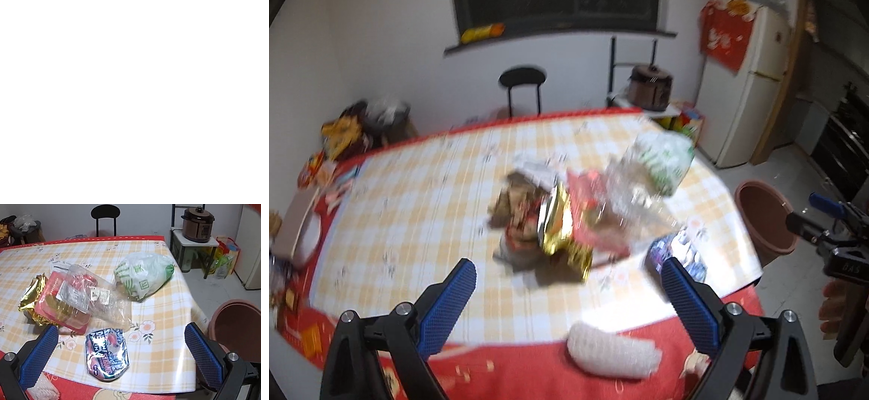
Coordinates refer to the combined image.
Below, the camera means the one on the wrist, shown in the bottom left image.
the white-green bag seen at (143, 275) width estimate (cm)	16.1
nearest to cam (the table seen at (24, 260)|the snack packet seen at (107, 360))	snack packet
